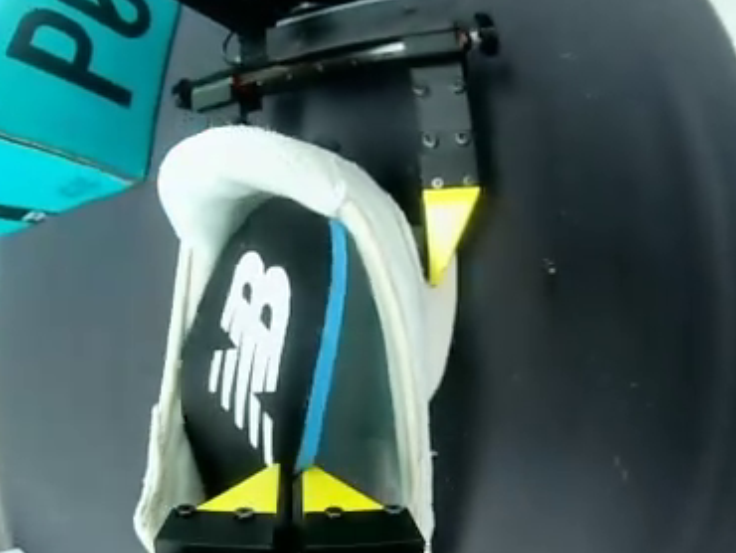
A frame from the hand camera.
<question>Checking: how far is the spot at column 370, row 209 from the spot at column 193, row 178 (centimetres)? Roughly is fine.</question>
<answer>5</answer>
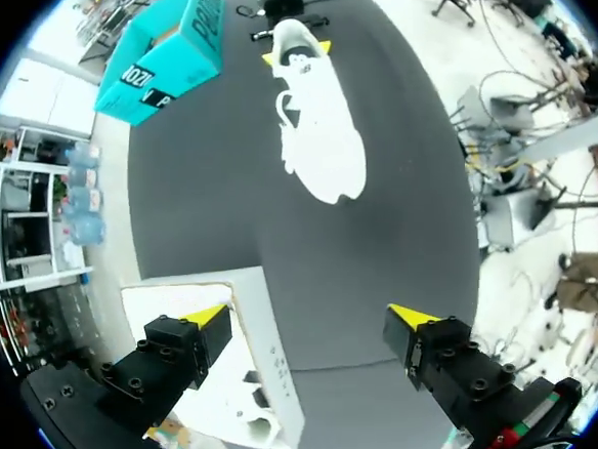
<question>Checking: how far is the spot at column 328, row 127 from the sneaker at pixel column 315, row 110 (centimetres)? Roughly is fine.</question>
<answer>3</answer>
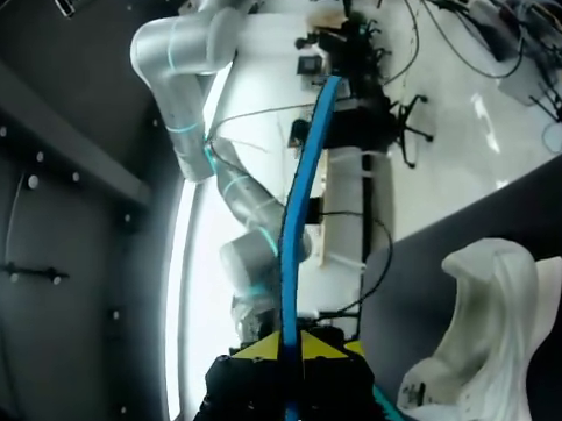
<question>Checking: how far is the insole at pixel column 293, row 235 from the spot at column 130, row 209 (centimetres)? Roughly is fine.</question>
<answer>349</answer>
